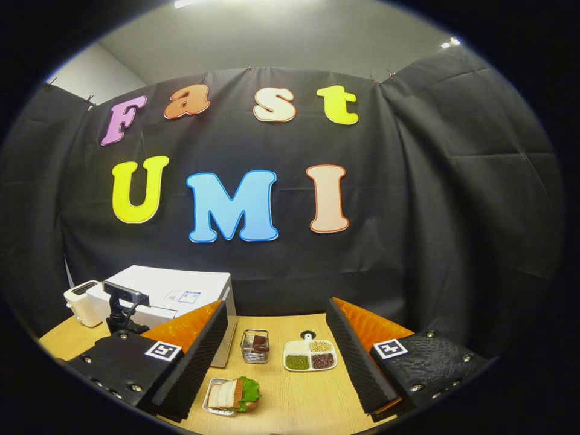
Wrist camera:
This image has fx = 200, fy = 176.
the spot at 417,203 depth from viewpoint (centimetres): 63.9
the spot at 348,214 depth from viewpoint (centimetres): 74.3
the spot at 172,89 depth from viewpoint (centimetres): 60.4
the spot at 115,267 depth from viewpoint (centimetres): 58.4
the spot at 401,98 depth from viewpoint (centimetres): 62.4
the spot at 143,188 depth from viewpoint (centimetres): 60.7
